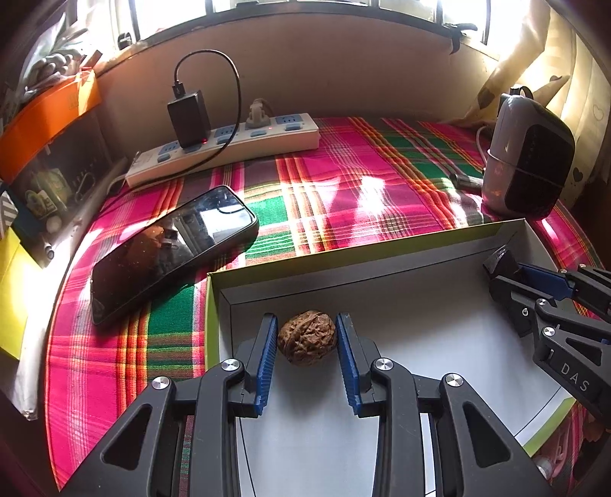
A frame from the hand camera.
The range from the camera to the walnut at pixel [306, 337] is 0.10 meters.
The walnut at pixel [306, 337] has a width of 0.03 meters.
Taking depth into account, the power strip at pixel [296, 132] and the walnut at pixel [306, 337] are 0.23 meters apart.
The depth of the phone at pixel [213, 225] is 0.17 meters.
